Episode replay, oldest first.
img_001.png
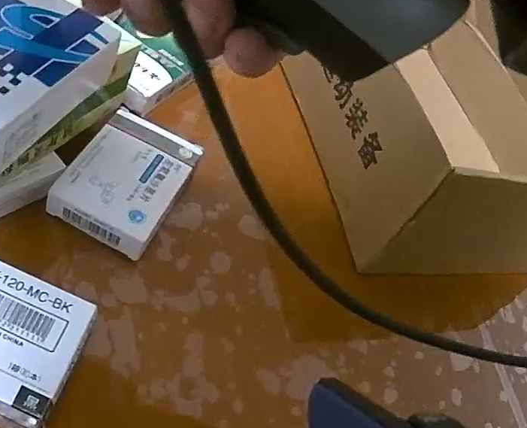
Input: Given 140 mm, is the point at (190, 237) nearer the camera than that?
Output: no
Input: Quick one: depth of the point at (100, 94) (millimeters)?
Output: The photo places the point at (100, 94) at a depth of 313 mm.
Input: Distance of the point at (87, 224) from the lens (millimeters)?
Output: The depth at the point at (87, 224) is 299 mm.
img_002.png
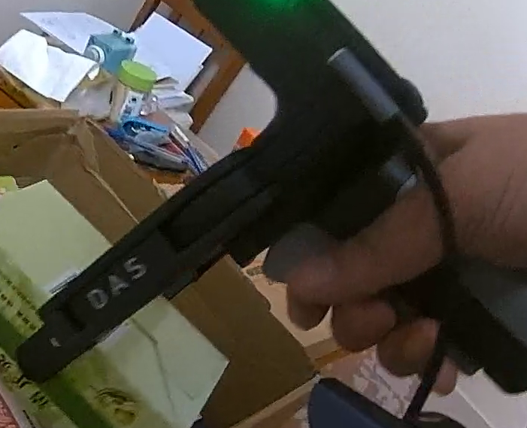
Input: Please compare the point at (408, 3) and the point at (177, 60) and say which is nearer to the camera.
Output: Comparing how far the point at (408, 3) and the point at (177, 60) are from the camera, the nearer is the point at (408, 3).
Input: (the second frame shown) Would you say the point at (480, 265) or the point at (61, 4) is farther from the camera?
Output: When the point at (480, 265) and the point at (61, 4) are compared by camera distance, the farther is the point at (61, 4).
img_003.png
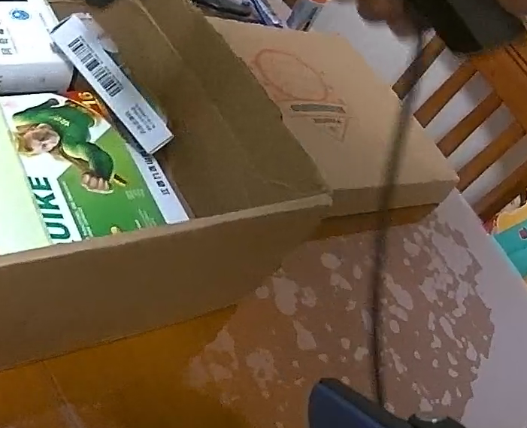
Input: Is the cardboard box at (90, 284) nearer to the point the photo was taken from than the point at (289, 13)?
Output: yes
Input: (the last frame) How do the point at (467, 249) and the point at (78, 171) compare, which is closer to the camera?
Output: Of the point at (467, 249) and the point at (78, 171), the one in front from the camera's view is the point at (78, 171).
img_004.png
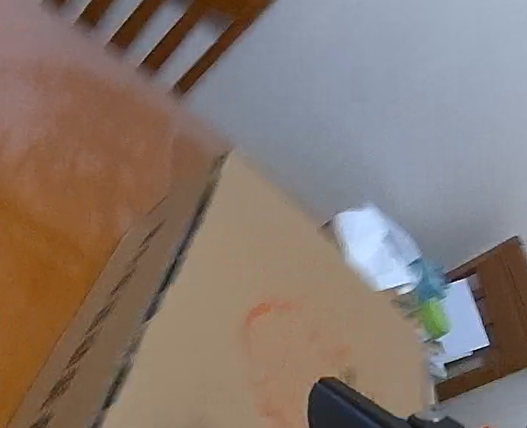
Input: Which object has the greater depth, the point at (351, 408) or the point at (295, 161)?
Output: Between the point at (351, 408) and the point at (295, 161), the one lying at greater depth is the point at (295, 161).
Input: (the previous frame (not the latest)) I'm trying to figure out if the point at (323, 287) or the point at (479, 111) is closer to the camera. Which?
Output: Comparing how far the point at (323, 287) and the point at (479, 111) are from the camera, the nearer is the point at (323, 287).
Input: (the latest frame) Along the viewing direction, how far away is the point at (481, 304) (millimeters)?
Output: The camera's distance to the point at (481, 304) comes out to 1315 mm.
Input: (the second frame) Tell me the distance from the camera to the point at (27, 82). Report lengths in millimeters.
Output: The estimated depth of the point at (27, 82) from the camera is 583 mm.
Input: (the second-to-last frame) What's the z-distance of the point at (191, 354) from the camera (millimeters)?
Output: Measured from the camera, the point at (191, 354) is 323 mm away.
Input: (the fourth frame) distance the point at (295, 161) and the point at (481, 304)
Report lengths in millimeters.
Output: In the real scene, the point at (295, 161) and the point at (481, 304) are separated by 602 mm, point to point.
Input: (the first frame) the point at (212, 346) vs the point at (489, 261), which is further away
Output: Depth comparison of the point at (212, 346) and the point at (489, 261): the farther is the point at (489, 261).
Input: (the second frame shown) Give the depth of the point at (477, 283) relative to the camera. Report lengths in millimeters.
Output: The estimated depth of the point at (477, 283) from the camera is 173 mm.
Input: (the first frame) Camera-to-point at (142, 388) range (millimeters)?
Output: The camera sees the point at (142, 388) at a depth of 268 mm.
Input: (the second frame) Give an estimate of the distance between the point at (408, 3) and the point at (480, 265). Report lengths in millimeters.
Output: Straight-line distance, the point at (408, 3) to the point at (480, 265): 1128 mm.
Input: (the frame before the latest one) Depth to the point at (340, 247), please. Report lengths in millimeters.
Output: The range from the camera to the point at (340, 247) is 449 mm.
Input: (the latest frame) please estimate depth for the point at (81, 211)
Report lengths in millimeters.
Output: The point at (81, 211) is at a depth of 414 mm.
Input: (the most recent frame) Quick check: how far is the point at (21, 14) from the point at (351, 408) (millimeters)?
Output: Going straight from the point at (21, 14) to the point at (351, 408) covers 543 mm.
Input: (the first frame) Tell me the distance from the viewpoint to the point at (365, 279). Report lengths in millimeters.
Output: The depth of the point at (365, 279) is 368 mm.
